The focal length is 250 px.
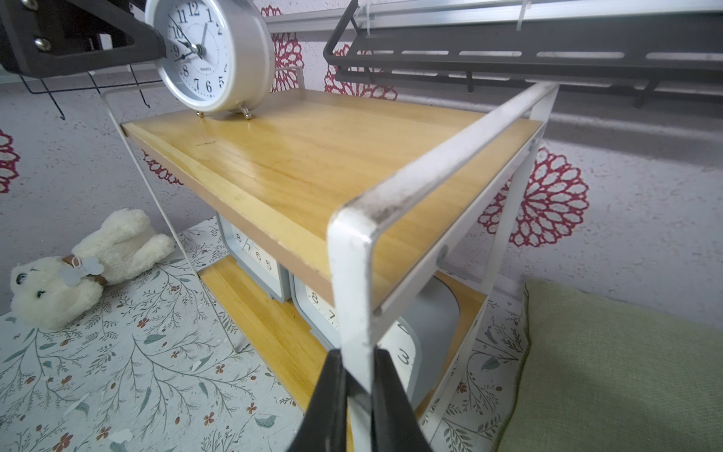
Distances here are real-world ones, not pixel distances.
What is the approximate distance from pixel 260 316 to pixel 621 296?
0.530m

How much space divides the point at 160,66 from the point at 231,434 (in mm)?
392

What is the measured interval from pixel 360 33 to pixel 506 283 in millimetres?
516

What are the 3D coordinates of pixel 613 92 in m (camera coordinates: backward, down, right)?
(-0.237, -0.113, 0.239)

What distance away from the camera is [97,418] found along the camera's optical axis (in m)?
0.344

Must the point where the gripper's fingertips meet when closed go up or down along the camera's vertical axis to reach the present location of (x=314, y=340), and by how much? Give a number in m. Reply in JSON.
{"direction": "down", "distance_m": 0.057}

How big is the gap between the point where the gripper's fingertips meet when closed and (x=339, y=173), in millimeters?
87

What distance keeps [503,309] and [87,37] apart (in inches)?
23.28

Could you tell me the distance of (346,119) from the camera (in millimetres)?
215

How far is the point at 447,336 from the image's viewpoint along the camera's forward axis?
0.516 feet

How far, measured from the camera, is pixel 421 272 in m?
0.080

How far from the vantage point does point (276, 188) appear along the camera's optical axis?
0.406 feet

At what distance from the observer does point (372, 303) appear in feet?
0.219

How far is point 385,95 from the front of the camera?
51.3 cm

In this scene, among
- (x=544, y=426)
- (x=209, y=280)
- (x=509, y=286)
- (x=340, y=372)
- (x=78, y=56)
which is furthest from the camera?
(x=509, y=286)

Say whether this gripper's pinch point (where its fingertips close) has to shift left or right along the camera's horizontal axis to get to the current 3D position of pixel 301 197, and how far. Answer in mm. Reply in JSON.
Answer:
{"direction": "left", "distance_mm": 27}

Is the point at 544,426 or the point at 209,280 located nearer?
the point at 544,426

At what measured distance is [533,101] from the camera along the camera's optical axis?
13.4 centimetres

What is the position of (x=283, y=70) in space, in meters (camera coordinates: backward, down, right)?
(-0.663, -0.369, -0.197)

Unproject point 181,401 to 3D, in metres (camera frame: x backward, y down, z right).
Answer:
(-0.357, 0.238, -0.251)

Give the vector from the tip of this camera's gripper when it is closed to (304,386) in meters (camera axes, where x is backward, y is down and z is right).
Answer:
(-0.119, 0.080, -0.046)

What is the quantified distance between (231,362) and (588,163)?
59.8cm

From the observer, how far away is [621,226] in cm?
36.0

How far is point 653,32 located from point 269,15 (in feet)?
2.267

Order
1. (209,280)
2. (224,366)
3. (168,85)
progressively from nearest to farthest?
(168,85) < (209,280) < (224,366)

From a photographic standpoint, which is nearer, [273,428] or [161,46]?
[161,46]

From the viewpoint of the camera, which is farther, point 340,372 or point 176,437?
point 176,437
